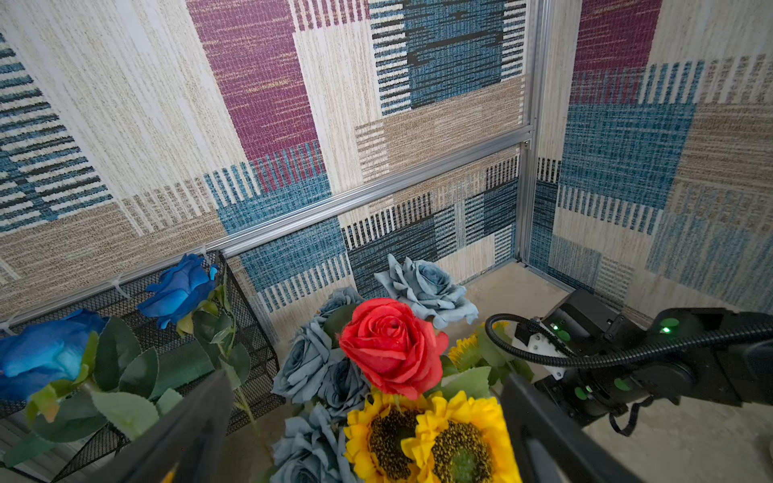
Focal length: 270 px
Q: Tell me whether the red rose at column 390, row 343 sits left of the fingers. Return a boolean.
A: false
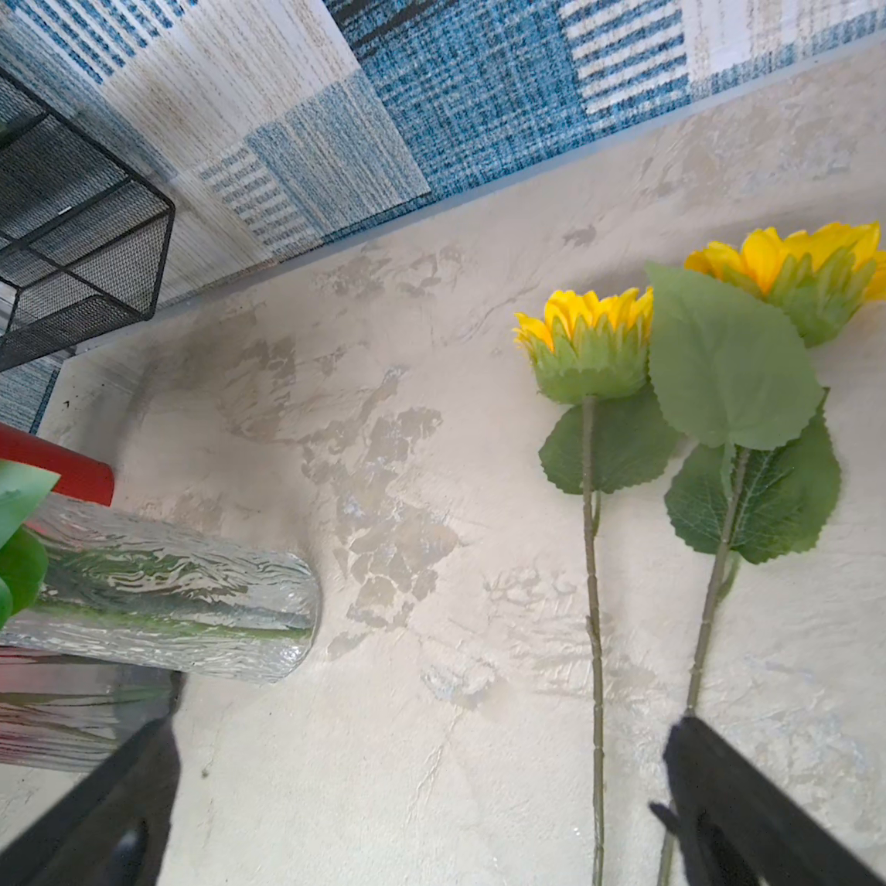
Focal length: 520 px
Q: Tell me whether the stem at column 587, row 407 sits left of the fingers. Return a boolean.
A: false
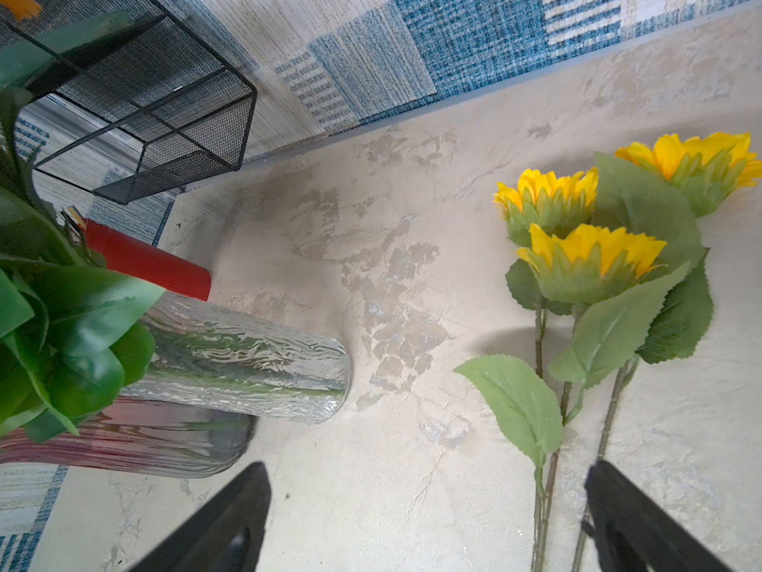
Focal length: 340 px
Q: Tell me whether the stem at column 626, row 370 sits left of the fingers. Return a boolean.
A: false
